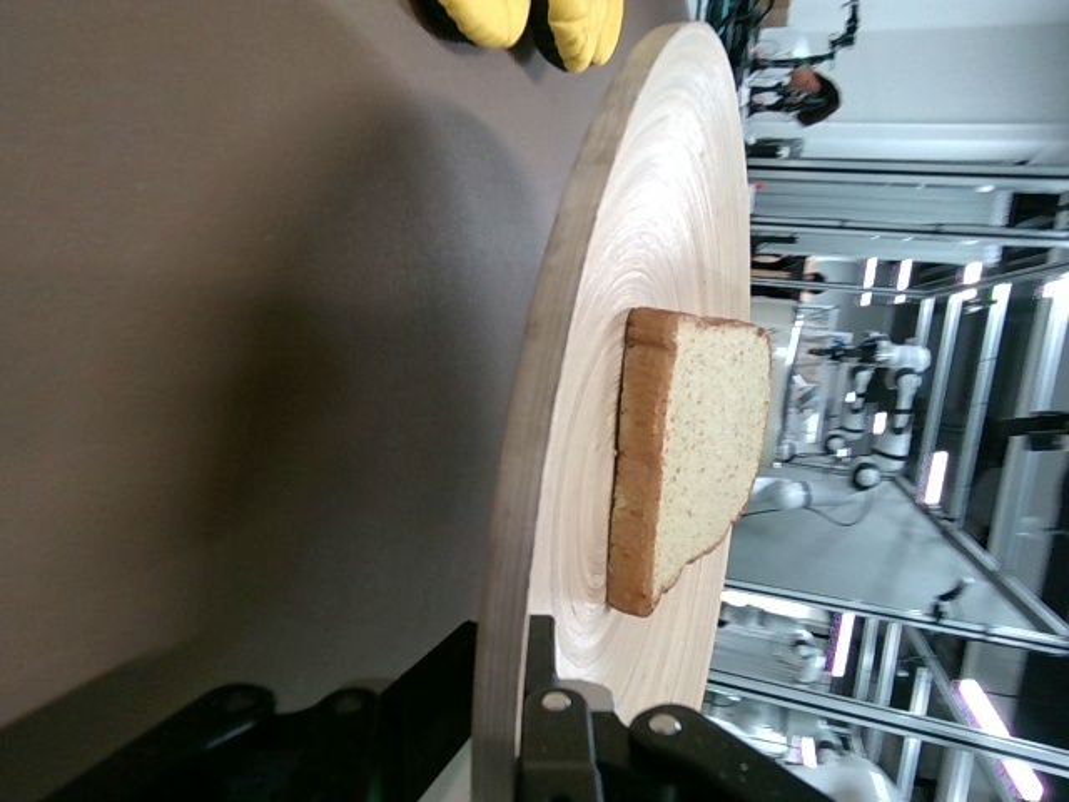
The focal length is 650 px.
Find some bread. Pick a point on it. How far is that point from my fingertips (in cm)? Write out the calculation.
Where the fingertips would meet: at (498, 653), depth ≈ 16.4 cm
Bread: at (695, 383), depth ≈ 21.2 cm
Forward = object depth − fingertip depth = 21.2 − 16.4 = 4.8 cm
Right of the fingertips ≈ 6.1 cm
Down from the fingertips ≈ -7.0 cm
Total distance = √(forward² + right² + down²) = √(4.8² + 6.1² + (-7.0)²) = 10.5 cm
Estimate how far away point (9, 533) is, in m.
0.104
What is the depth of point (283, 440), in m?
0.164
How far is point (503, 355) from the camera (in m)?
0.307
